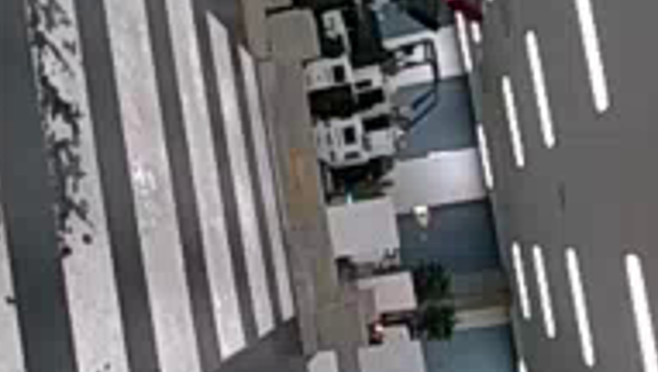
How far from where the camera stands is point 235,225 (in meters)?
4.787

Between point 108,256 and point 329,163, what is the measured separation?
6.832 meters

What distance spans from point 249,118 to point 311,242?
5.884 feet

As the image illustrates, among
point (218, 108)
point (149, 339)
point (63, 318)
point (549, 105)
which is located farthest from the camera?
point (549, 105)

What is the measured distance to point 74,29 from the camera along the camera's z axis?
2.761 meters

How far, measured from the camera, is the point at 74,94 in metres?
2.651

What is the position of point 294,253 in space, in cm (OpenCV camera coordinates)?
(-33.2, 60.5, 672.3)

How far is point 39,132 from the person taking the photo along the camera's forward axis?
2.346 meters

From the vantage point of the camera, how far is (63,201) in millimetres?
2427

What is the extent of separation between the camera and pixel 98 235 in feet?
8.717

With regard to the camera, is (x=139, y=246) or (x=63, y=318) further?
(x=139, y=246)

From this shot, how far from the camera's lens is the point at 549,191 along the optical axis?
9.282m

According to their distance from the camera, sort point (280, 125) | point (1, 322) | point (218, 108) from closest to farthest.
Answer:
point (1, 322), point (218, 108), point (280, 125)

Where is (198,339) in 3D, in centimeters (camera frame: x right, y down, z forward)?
(-64.9, 75.6, 360.3)

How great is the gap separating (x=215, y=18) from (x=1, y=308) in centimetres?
366.2

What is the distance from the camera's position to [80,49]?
110.24 inches

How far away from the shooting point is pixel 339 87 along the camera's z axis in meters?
9.370

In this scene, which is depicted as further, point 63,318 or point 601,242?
point 601,242

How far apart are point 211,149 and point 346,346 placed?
2.881 metres

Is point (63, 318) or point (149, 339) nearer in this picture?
point (63, 318)

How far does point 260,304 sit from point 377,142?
5330 millimetres

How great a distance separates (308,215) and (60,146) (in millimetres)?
4850

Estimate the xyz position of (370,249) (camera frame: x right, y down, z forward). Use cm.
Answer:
(44.5, 76.1, 900.6)
